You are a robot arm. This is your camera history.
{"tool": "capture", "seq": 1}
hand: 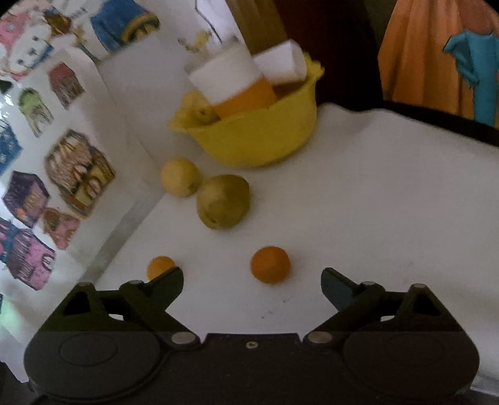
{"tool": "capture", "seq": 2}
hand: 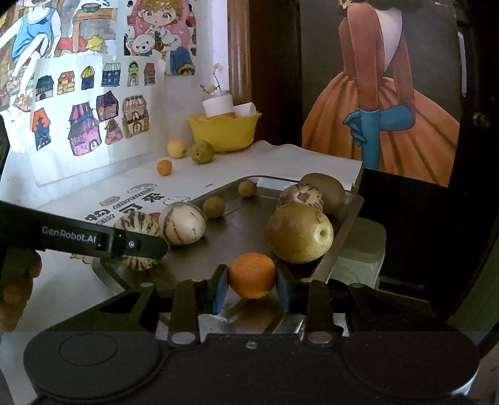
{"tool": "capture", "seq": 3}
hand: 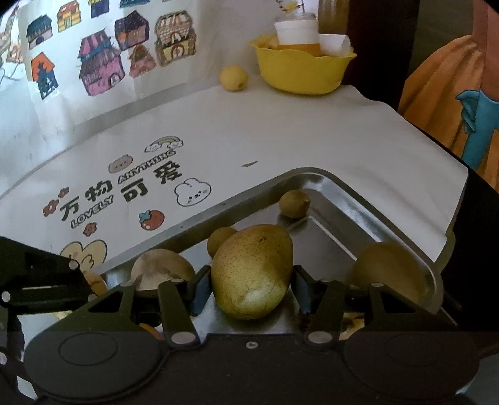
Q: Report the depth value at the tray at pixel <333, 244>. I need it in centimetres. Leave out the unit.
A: 20.1
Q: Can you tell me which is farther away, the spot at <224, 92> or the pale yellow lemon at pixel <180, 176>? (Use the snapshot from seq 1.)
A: pale yellow lemon at pixel <180, 176>
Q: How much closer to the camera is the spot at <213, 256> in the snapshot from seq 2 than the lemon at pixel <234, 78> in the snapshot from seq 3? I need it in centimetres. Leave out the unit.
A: 16.7
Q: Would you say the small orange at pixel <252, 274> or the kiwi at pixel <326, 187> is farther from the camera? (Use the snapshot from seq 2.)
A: kiwi
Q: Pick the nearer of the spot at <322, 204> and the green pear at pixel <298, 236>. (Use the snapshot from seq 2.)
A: green pear at pixel <298, 236>
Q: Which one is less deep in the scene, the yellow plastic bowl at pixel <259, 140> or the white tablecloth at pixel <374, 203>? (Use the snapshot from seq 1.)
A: white tablecloth
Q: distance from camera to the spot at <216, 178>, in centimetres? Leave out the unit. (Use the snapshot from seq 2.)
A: 42.9
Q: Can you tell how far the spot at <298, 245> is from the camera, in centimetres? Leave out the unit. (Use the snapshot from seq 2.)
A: 17.4
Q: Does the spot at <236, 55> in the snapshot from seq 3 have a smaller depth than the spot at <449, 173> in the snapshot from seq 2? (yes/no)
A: yes
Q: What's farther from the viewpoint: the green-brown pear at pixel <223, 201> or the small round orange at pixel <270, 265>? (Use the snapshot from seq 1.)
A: green-brown pear
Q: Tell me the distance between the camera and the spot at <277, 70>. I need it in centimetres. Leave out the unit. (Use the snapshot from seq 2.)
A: 76.6
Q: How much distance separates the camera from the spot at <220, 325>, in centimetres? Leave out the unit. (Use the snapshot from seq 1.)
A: 19.3
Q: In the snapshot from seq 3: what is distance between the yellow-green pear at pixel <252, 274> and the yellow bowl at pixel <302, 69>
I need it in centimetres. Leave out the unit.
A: 36.5
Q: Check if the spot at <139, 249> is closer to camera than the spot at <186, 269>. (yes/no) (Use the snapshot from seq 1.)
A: no
